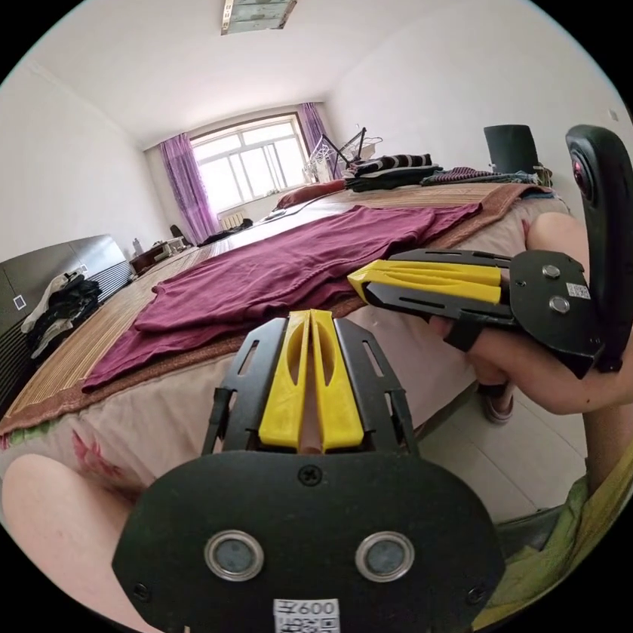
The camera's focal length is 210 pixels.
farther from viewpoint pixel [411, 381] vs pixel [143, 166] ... Pixel [143, 166]
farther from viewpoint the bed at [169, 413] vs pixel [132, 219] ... Pixel [132, 219]
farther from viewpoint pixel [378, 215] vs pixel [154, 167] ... Pixel [154, 167]
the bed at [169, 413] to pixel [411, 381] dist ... 32.3 centimeters
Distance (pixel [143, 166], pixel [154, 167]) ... 39.5 centimeters
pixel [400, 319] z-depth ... 27.5 centimeters
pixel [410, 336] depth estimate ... 27.6 centimeters
